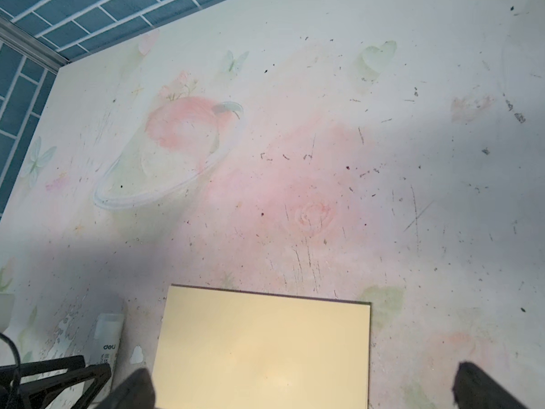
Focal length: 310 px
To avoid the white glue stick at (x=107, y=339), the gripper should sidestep right.
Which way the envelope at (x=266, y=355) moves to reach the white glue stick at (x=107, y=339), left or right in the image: left.
